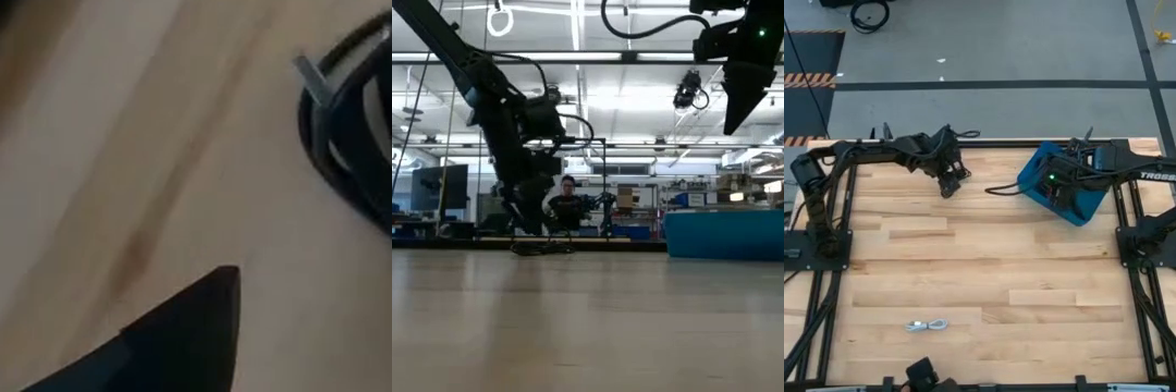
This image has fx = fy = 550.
camera range to the surface at (75, 75): 6 inches.
distance from camera to the surface at (190, 116): 6 inches.
the surface at (75, 75) → the surface at (27, 297) length: 2 inches.
